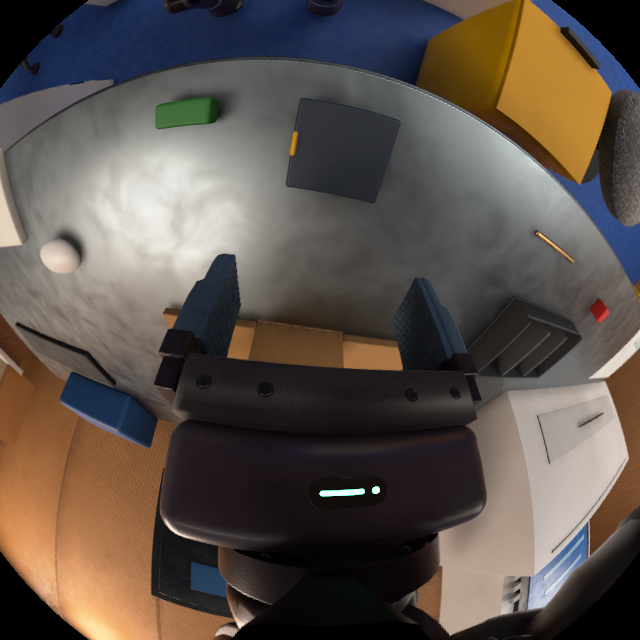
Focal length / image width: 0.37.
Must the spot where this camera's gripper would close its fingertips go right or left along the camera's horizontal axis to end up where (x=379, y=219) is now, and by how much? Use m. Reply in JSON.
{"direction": "right", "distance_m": 0.045}

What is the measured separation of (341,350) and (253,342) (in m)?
0.096

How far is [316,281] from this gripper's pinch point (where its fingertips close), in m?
0.096

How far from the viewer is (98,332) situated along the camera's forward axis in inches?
12.12

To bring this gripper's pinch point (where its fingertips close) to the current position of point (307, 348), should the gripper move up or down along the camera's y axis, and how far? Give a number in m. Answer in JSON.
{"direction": "down", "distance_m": 0.047}

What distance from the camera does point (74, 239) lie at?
0.167 meters

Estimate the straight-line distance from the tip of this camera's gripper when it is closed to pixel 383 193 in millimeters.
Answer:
94

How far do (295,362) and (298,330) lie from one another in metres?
0.042

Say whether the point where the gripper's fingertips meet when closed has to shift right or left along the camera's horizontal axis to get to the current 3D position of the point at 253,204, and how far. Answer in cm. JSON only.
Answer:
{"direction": "left", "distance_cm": 5.4}

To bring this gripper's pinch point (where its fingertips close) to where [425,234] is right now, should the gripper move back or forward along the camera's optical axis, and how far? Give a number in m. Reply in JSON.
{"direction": "forward", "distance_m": 0.049}

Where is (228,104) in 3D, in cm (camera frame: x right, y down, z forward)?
(-6.2, -14.5, 10.5)

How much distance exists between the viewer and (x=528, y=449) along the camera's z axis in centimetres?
33.3

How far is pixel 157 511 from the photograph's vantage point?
339 mm

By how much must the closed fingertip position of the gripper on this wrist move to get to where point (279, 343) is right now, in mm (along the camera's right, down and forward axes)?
(-45, 41, 120)

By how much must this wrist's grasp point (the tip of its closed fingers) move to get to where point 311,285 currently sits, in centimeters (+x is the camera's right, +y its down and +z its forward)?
(-1.0, -1.7, 9.7)

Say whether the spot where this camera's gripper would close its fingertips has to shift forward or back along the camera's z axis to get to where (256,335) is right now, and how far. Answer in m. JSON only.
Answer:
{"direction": "forward", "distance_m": 0.120}

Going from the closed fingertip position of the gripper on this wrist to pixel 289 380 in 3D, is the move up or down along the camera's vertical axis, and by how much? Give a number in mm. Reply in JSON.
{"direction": "down", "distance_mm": 33}

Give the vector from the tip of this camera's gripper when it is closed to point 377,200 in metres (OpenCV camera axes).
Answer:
(0.041, -0.074, 0.031)

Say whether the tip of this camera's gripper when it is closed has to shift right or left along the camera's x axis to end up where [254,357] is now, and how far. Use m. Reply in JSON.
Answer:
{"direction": "left", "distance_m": 0.068}

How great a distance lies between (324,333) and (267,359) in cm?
7.3
